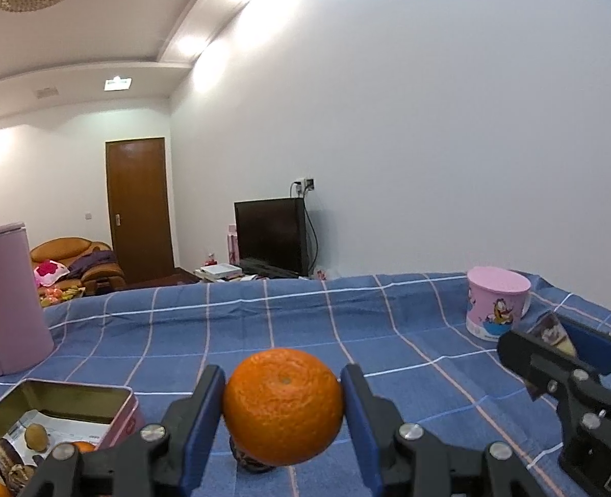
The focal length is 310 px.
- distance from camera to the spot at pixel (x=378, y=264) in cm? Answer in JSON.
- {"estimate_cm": 148.6}
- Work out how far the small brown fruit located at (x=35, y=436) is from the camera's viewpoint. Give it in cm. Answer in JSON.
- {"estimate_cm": 15.5}
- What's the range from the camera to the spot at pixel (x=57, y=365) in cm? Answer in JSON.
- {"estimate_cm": 31.1}
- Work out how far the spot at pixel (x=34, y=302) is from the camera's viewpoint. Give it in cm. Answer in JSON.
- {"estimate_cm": 34.1}
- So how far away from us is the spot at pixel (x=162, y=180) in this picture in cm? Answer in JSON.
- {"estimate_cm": 413.0}
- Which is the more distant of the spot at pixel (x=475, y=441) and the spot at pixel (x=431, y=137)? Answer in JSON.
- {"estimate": "spot at pixel (x=431, y=137)"}
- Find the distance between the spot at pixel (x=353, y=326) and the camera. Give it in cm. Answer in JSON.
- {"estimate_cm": 43.5}
